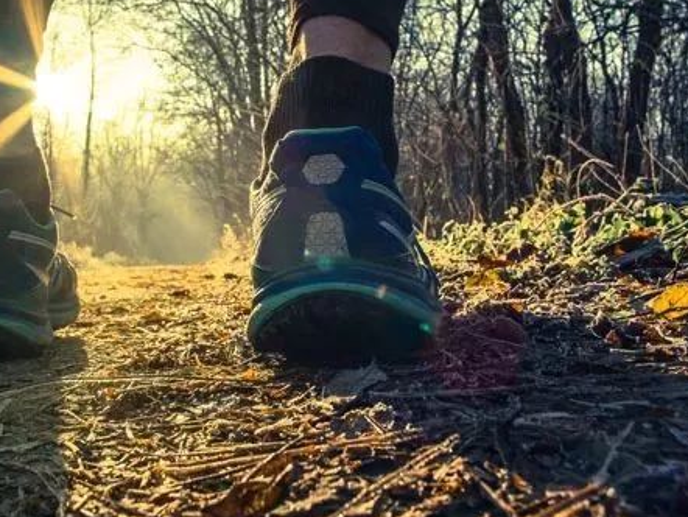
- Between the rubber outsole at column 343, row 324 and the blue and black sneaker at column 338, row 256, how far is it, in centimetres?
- About 3.3cm.
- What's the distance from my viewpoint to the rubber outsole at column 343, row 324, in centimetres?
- About 44.2cm.
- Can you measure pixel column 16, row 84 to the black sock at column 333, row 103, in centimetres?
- About 21.2cm.
